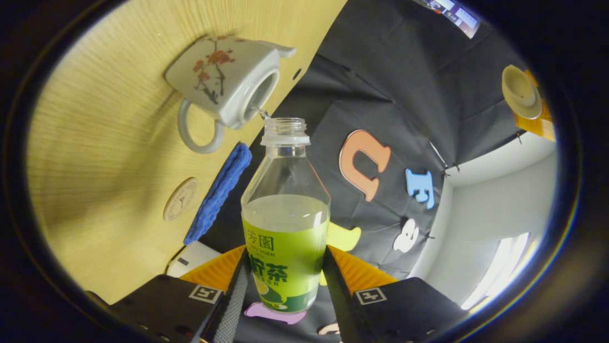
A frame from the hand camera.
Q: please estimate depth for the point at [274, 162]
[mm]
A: 112 mm or so.
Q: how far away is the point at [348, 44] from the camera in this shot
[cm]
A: It's 73.4 cm away.
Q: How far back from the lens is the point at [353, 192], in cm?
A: 82.3 cm or so.
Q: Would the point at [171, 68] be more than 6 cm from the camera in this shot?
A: yes
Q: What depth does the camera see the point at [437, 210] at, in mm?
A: I'd estimate 1197 mm.
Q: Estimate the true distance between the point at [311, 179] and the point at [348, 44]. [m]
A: Approximately 1.052 m.
